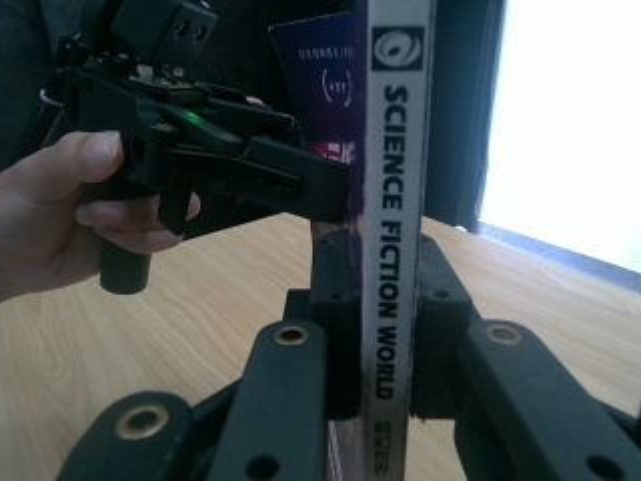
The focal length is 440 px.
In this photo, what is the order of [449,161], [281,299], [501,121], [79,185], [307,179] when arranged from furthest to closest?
1. [501,121]
2. [449,161]
3. [281,299]
4. [79,185]
5. [307,179]

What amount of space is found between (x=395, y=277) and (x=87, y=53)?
0.588 ft

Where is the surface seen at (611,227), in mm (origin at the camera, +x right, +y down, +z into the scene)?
(1109, -50, 1611)

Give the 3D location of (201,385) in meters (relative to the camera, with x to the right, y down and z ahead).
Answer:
(-0.094, 0.115, 0.348)

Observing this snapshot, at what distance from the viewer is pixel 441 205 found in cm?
161.6

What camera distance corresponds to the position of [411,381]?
7.6 centimetres

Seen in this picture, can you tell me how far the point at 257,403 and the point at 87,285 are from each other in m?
0.509

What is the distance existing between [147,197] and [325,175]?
100mm

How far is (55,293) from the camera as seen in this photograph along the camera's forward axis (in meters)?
0.481

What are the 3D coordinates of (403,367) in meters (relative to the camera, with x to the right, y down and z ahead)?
(0.013, 0.020, 0.069)

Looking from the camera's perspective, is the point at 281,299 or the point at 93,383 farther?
the point at 281,299

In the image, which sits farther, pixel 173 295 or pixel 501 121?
pixel 501 121

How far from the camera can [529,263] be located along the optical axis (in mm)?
522

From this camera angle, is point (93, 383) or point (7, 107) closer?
point (93, 383)

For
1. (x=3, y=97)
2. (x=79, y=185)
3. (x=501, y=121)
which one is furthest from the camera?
(x=501, y=121)

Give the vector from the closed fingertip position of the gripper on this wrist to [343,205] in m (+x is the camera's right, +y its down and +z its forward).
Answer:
(-0.004, -0.019, 0.043)

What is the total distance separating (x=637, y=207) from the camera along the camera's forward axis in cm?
152.6

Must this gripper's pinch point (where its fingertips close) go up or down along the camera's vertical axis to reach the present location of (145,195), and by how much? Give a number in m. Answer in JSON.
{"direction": "up", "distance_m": 0.028}

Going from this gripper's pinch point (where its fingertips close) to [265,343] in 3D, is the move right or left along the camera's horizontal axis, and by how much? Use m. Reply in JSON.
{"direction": "left", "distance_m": 0.021}

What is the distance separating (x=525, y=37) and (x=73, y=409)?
1898mm

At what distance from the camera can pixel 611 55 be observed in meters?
1.463

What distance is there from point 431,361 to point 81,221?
17.6 centimetres

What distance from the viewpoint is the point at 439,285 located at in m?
0.078

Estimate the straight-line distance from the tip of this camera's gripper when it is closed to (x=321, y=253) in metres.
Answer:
0.019

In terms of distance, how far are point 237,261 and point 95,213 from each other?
348 millimetres

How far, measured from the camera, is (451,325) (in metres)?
0.073

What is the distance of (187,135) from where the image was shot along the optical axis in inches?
6.40
